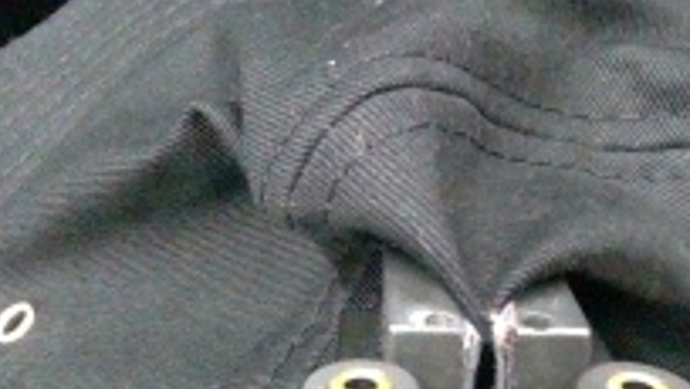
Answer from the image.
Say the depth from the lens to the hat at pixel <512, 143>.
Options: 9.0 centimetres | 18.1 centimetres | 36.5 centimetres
9.0 centimetres
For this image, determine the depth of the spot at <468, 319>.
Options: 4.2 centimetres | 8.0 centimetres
8.0 centimetres
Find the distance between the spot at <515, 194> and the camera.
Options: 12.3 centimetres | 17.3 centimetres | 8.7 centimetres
8.7 centimetres
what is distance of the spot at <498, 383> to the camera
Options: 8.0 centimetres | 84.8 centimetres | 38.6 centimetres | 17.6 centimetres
8.0 centimetres
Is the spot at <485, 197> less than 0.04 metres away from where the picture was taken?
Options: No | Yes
No
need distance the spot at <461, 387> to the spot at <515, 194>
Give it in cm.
2.4 centimetres
